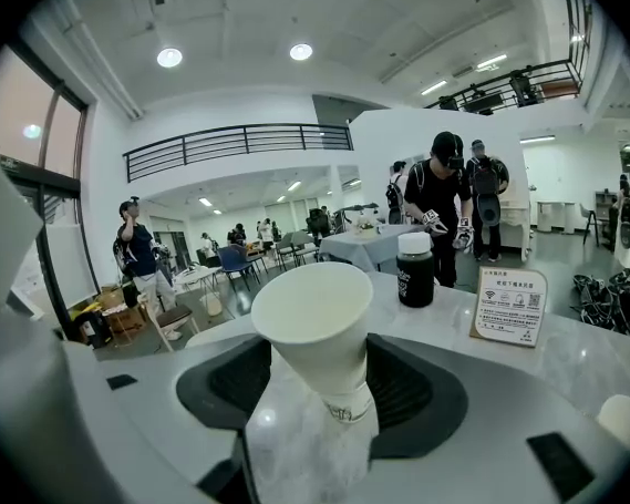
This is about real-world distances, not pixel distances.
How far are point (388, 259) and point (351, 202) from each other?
4.486 meters

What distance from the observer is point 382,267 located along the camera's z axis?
3.518 feet

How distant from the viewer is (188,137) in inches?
117.80

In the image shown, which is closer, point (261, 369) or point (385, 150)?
point (261, 369)

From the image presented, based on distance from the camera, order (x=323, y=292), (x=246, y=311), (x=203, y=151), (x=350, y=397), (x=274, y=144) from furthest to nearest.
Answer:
(x=274, y=144)
(x=203, y=151)
(x=246, y=311)
(x=350, y=397)
(x=323, y=292)

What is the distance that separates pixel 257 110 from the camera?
3513 millimetres

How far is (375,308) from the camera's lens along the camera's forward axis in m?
0.367

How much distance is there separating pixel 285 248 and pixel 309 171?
2467mm

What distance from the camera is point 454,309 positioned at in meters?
0.279

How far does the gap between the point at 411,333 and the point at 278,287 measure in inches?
11.24

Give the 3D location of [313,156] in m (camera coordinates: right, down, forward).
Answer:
(-0.032, -2.526, 4.087)

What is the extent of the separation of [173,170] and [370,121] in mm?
4928

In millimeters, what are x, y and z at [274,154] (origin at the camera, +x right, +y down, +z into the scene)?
(-1008, -2398, 3721)

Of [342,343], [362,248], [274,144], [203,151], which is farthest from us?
[274,144]

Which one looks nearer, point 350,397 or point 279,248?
point 350,397

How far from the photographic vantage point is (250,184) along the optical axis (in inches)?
169.12

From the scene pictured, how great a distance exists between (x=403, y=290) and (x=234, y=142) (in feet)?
15.240

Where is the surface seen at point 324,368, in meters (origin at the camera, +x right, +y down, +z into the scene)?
(0.005, 0.062, 0.079)

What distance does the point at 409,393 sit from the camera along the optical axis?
0.050 meters

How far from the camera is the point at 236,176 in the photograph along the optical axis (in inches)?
139.51

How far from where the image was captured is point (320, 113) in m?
4.165

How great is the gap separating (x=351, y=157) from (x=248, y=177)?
115.43 inches

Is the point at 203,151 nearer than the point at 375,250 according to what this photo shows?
No
